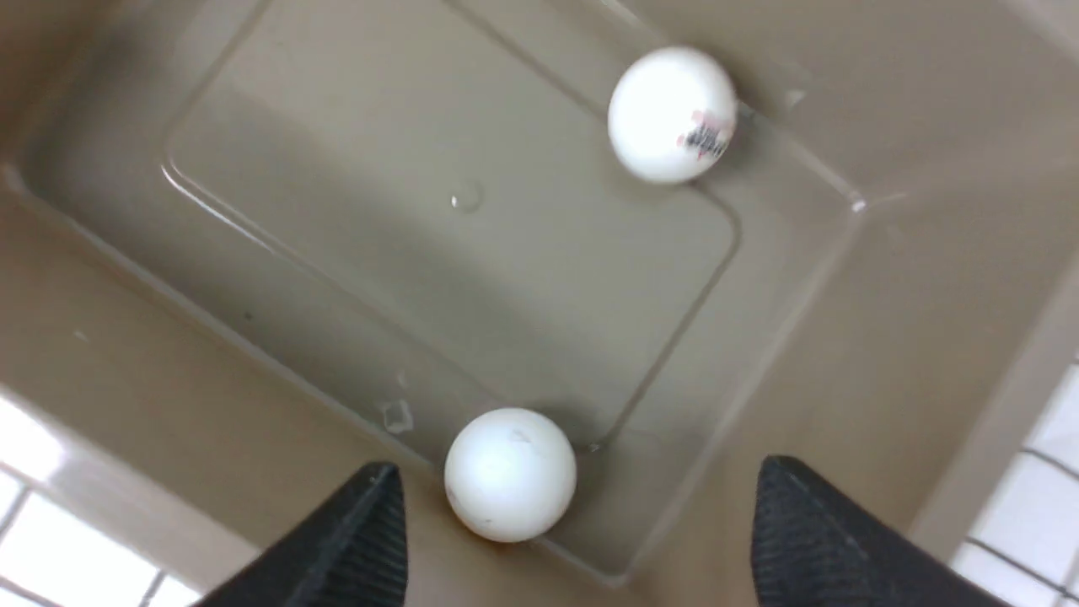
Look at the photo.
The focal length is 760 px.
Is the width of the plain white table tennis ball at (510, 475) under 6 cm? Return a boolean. True
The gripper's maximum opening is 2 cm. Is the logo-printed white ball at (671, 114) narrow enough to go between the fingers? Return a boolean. False
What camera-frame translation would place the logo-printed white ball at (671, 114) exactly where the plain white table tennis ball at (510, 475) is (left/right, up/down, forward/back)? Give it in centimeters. Left by 4.8 cm, then down by 10.7 cm, then back by 1.3 cm.
